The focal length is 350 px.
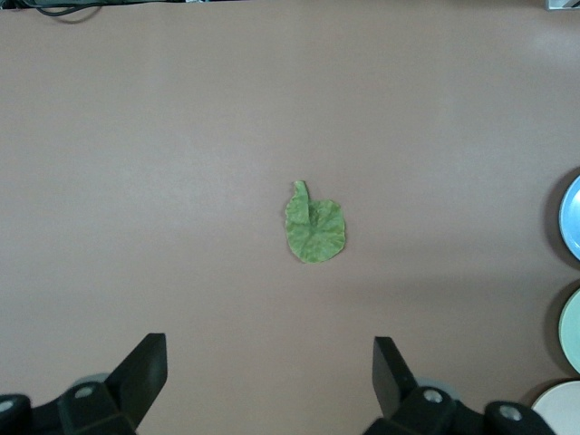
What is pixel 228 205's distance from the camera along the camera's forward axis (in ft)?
2.090

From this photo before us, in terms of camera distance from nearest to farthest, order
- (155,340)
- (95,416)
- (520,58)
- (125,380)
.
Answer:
(95,416), (125,380), (155,340), (520,58)

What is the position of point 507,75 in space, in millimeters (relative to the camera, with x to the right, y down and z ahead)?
(381, -258, 617)

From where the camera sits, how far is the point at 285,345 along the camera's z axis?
0.642m

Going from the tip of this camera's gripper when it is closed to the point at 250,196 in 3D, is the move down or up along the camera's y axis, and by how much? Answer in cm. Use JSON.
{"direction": "up", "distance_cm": 10.8}

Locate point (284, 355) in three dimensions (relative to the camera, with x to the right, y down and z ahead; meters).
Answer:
(-0.016, 0.246, 0.643)

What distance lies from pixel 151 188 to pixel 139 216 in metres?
0.057

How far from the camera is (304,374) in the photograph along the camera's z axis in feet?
2.108

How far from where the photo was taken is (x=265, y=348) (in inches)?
25.33

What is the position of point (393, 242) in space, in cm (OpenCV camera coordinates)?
(18.1, 3.8, 63.0)

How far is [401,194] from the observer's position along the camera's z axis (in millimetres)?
628

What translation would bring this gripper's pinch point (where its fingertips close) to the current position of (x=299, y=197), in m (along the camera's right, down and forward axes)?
(0.022, -0.106, 0.464)

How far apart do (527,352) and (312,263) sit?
1.382ft

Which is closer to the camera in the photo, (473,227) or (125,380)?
(125,380)

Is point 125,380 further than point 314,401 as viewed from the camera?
No

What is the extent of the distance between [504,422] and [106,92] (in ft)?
2.410

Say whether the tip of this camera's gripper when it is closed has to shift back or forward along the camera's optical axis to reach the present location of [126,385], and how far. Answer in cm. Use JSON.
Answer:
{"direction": "back", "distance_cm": 4.9}

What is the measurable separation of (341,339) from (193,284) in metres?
0.288

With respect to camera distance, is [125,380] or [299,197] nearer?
[125,380]

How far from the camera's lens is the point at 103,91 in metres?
0.638

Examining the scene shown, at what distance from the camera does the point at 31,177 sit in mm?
646

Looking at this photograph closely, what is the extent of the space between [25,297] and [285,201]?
1.709 ft

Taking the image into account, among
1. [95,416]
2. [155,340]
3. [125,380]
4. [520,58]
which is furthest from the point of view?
[520,58]

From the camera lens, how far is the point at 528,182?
2.035 ft

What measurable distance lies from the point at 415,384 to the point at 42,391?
0.794 meters

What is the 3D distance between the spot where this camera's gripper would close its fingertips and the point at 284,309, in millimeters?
486

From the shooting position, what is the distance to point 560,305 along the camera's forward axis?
62.5 cm
